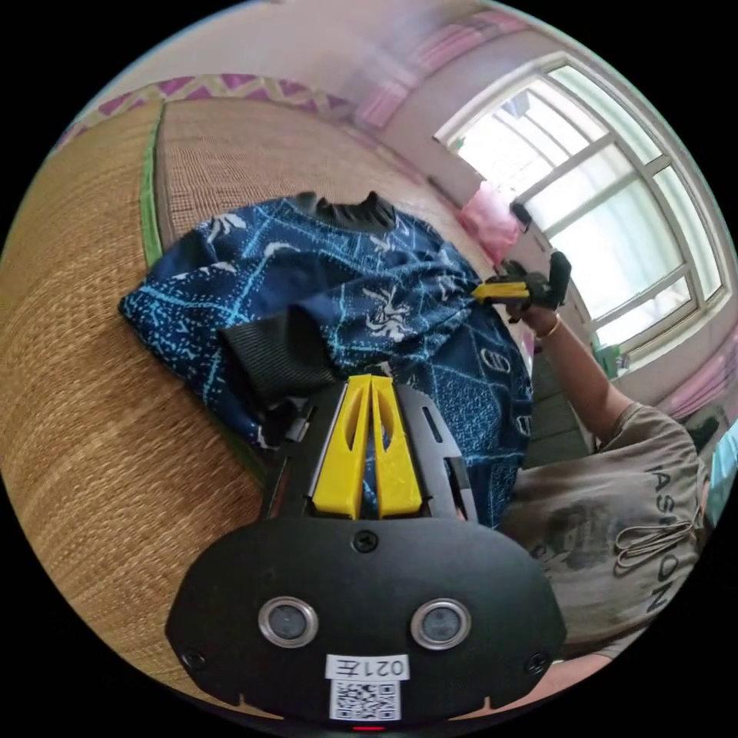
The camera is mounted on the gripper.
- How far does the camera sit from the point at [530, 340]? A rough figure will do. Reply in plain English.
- The distance from the camera to the point at [530, 340] is 0.83 m.
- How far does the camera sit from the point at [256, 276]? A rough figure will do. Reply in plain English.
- The distance from the camera to the point at [256, 276] is 0.19 m.
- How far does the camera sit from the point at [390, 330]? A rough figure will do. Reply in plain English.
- The distance from the camera to the point at [390, 330] is 0.27 m.
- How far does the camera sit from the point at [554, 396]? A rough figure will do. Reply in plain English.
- The distance from the camera to the point at [554, 396] is 1.43 m.
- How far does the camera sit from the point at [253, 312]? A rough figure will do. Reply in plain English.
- The distance from the camera to the point at [253, 312] is 0.18 m.
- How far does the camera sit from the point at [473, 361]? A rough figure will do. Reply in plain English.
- The distance from the camera to the point at [473, 361] is 0.38 m.
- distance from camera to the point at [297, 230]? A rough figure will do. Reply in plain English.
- The depth of the point at [297, 230] is 0.26 m.
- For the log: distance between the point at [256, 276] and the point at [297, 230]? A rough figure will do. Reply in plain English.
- A string stretched from the point at [256, 276] to the point at [297, 230] would measure 0.13 m.
